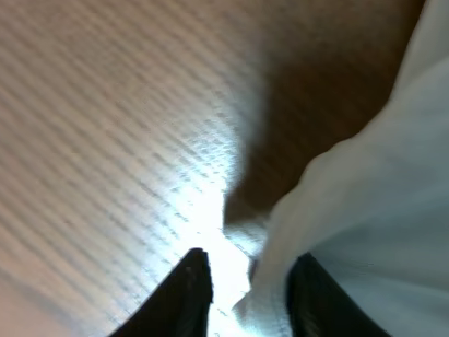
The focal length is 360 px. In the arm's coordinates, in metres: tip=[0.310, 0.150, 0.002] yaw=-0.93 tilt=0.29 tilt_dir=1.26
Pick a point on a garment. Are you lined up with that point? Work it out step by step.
Garment: pixel (438, 211)
Going straight down, the gripper lands at: (252, 242)
Offset right in the picture ≈ 0.051 m
Offset up in the picture ≈ 0.016 m
Picture right, in the arm's axes = (cos(yaw), sin(yaw)) = (cos(-0.93), sin(-0.93)) = (0.598, -0.802)
Picture up, in the arm's axes = (-sin(yaw), cos(yaw)) = (0.802, 0.598)
Move = offset right · picture right + offset up · picture up = 0.051 · (0.598, -0.802) + 0.016 · (0.802, 0.598) = (0.043, -0.031) m
Goal = tip + move = (0.310, 0.150) + (0.043, -0.031) = (0.353, 0.119) m
Distance to move = √(0.043² + (-0.031)²) = 0.053 m
Lined up (within 0.02 m)? 0.053 ≥ 0.02, so no
